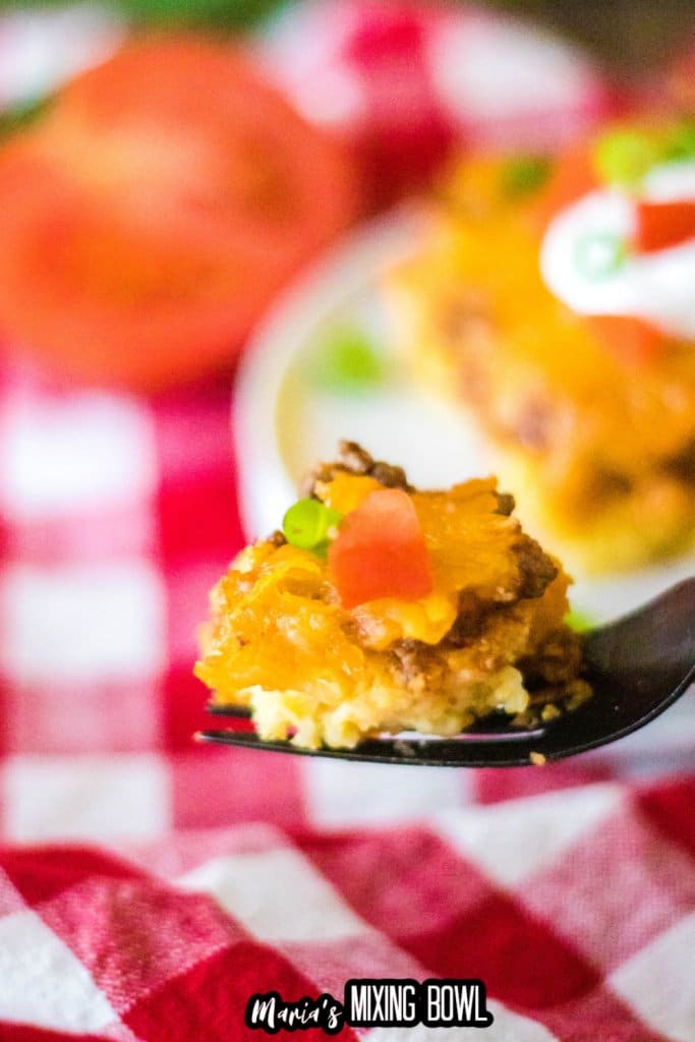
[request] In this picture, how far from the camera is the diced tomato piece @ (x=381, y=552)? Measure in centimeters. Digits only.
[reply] 16.7
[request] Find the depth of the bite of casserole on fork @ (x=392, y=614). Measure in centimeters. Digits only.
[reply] 16.8
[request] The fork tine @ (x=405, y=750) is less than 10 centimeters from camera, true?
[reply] no
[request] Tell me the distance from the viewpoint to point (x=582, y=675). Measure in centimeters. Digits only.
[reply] 18.2
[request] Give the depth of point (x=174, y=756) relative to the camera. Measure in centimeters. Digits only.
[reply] 25.8
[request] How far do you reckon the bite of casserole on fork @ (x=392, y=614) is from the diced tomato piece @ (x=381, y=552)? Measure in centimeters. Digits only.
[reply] 0.6
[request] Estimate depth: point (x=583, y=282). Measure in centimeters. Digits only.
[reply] 23.9
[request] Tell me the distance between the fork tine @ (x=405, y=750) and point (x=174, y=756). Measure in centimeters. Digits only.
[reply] 8.3
